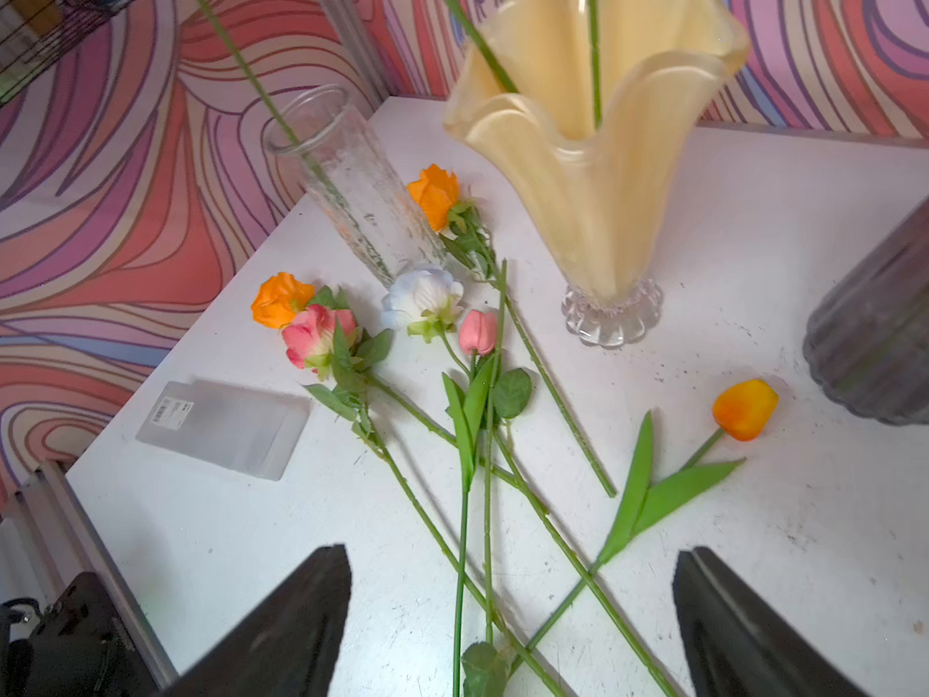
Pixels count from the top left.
Which sits closer to the frame's left border: the orange tulip at <745, 405> or the pink tulip at <478, 327>? -> the pink tulip
With pixel columns counted from the left edge, is the orange tulip at <745, 405>'s column minus the centre column negative or positive? -> positive
